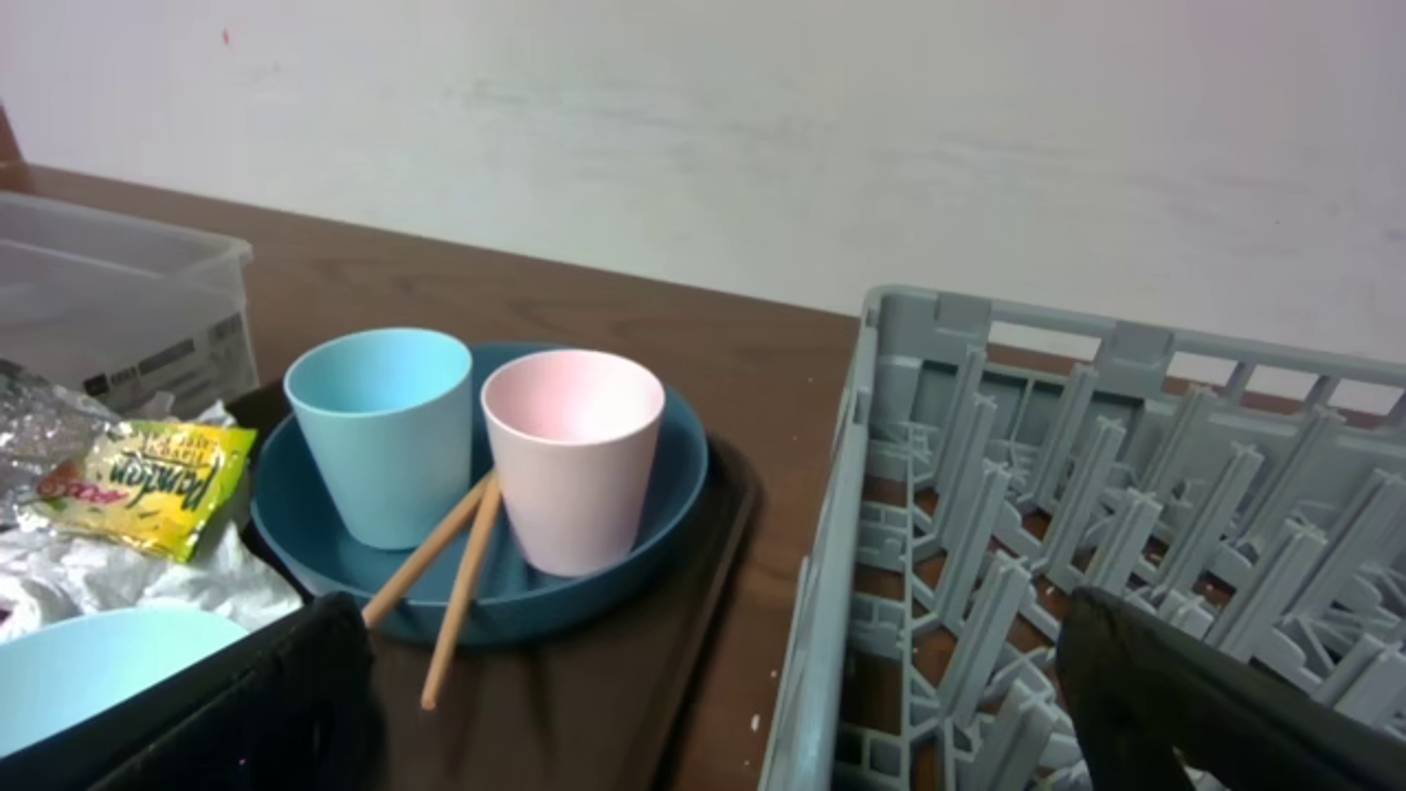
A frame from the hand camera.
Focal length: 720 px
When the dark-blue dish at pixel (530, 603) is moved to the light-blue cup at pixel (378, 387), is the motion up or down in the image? up
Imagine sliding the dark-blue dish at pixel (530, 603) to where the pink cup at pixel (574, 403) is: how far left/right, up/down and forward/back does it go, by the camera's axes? 0.6cm right, 7.4cm up and 6.3cm forward
